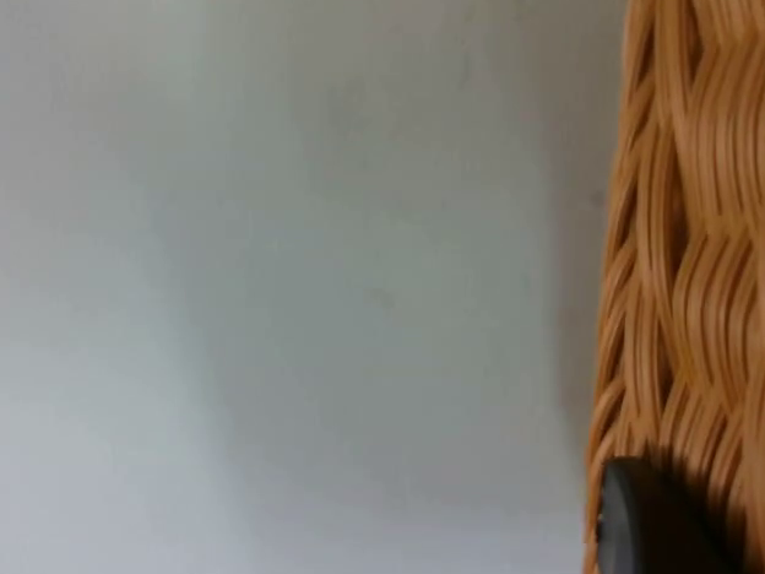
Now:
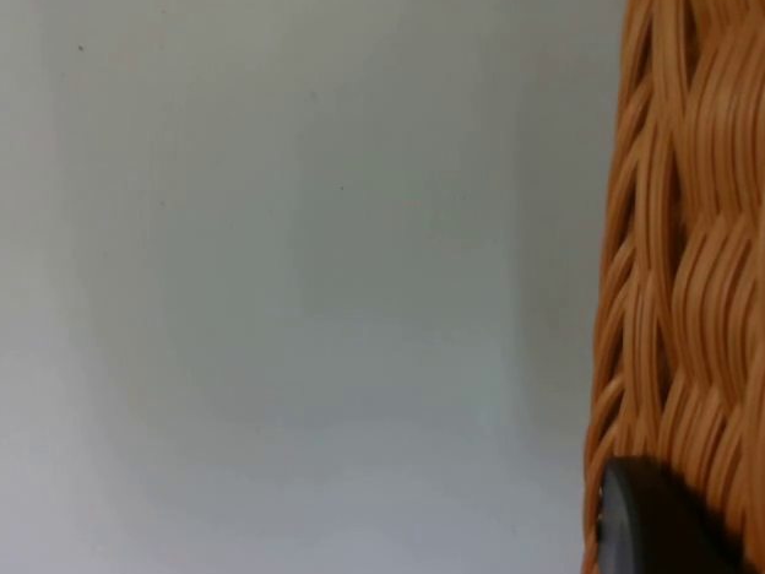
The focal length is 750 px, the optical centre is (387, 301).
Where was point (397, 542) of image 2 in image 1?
out of view
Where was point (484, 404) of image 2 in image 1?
out of view
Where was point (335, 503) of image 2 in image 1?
out of view
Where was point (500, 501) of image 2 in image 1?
out of view
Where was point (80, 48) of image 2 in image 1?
out of view
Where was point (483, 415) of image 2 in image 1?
out of view
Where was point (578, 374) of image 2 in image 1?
out of view
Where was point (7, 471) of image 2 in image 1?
out of view
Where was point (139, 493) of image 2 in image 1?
out of view
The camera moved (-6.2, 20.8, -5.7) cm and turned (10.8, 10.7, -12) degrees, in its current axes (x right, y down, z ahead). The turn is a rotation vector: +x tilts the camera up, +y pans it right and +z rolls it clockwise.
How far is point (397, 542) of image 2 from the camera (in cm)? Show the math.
In image 1: out of view, so can't triangulate
Depth ~ 28.1 cm
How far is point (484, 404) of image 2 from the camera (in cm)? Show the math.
In image 1: out of view, so can't triangulate
Depth ~ 28.8 cm
